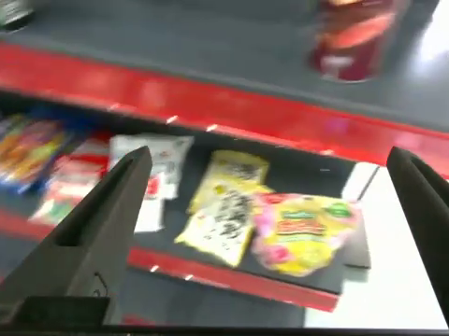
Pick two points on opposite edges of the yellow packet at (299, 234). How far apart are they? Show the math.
Actual size ≈ 15.5 cm
Endpoints: (257, 233), (347, 237)
Apparent size = √((347 - 257)² + (237 - 233)²) = 90 px
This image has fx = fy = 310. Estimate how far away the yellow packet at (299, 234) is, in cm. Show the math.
Depth = focal length × actual size / apparent size = 310 × 15.5 / 90 = 53.4 cm
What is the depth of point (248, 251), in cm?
62.6
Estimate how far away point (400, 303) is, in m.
1.156
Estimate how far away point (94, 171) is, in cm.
67.3
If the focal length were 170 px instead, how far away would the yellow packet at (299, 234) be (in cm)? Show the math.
Depth = focal length × actual size / apparent size = 170 × 15.5 / 90 = 29.3 cm
